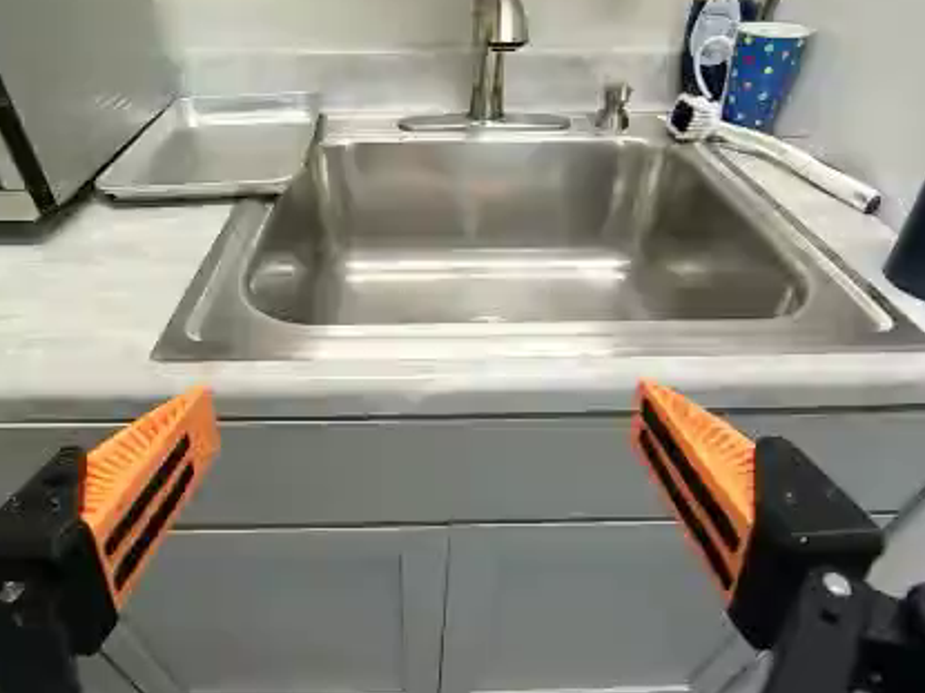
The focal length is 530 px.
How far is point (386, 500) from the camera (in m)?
0.486
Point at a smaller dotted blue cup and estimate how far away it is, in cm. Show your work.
Position in the image: (772, 50)
Edge pixels: (755, 128), (777, 24)
Apparent size = sqrt((777 - 755)^2 + (128 - 24)^2) = 106 px
Real size ≈ 13.4 cm
Depth = focal length * real size / apparent size = 530 * 13.4 / 106 = 67.0 cm
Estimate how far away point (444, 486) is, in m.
0.474
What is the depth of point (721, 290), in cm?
63.8
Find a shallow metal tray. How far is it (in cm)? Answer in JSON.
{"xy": [217, 145], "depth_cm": 75.6}
